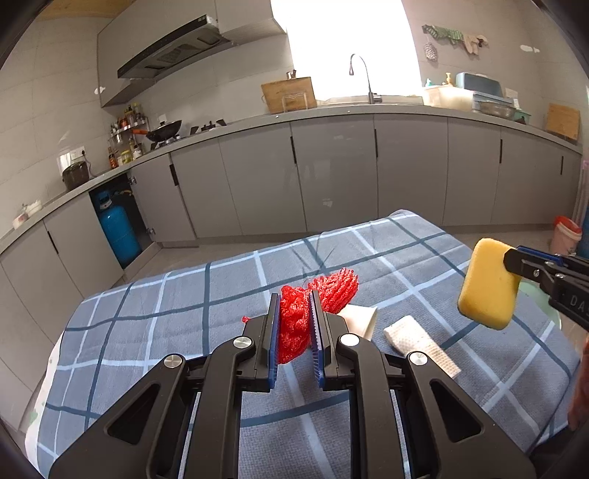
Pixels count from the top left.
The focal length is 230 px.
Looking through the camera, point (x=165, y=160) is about 127.5 centimetres away.
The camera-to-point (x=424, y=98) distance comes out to 102.6 centimetres.
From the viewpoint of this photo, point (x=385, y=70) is 119.2 centimetres away.
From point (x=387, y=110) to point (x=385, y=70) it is 68.3 centimetres.
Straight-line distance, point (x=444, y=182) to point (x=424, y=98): 55.6 centimetres.
